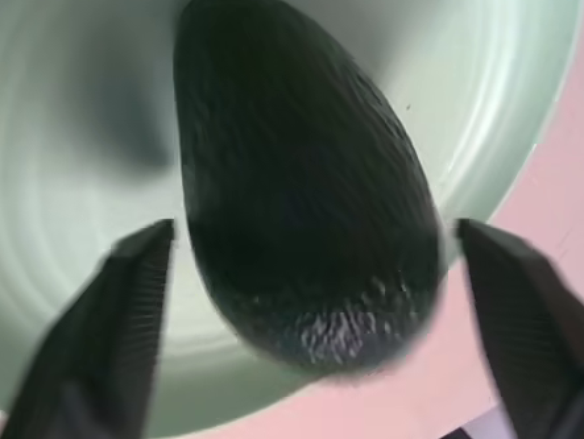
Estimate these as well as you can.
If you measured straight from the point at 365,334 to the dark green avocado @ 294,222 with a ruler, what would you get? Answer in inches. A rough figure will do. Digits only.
1
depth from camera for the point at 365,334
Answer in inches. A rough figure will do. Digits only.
4
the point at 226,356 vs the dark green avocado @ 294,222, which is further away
point at 226,356
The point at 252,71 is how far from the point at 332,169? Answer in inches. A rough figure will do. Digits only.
1
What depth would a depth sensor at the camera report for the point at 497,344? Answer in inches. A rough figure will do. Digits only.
4
